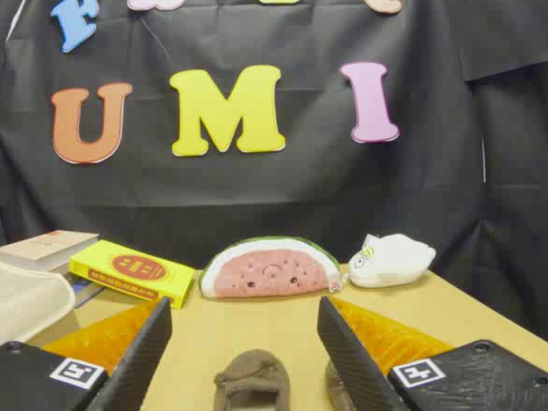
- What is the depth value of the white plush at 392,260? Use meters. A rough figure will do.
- 0.60 m
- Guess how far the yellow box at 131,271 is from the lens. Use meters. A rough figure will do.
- 0.59 m
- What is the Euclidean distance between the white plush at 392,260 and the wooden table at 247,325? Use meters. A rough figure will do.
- 0.33 m
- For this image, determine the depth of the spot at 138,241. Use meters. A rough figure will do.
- 0.92 m
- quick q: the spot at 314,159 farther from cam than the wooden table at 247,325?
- Yes
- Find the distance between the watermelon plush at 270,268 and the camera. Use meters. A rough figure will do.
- 0.62 m
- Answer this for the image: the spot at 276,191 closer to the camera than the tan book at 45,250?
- No
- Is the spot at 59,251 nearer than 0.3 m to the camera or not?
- No
